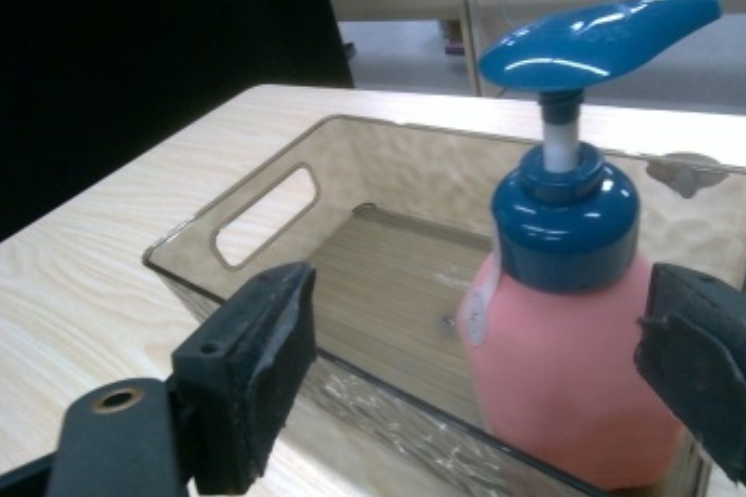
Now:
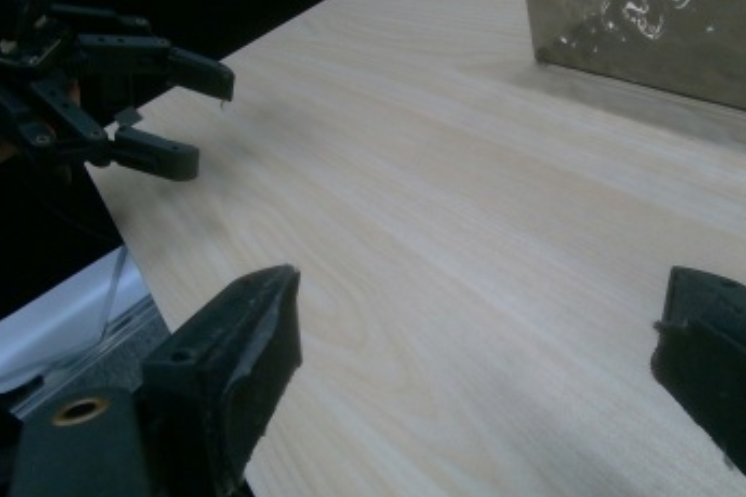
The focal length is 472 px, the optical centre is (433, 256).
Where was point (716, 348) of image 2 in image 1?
on the gripper
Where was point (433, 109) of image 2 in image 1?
hidden
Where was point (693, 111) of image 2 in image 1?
[344, 430]
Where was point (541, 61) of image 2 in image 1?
hidden
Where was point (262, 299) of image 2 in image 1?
on the gripper
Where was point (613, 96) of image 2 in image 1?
hidden
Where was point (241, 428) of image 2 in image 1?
on the gripper
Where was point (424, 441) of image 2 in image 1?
out of view
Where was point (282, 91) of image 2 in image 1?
out of view
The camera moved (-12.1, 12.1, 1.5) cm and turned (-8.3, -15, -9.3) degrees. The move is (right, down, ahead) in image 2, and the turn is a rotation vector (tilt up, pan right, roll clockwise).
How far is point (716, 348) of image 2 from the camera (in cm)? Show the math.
Match in image 1: it moves with the camera, so can't triangulate
Depth by eye: about 7.7 cm
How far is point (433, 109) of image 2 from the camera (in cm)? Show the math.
Match in image 1: hidden, so can't triangulate
Depth by eye: about 30.2 cm
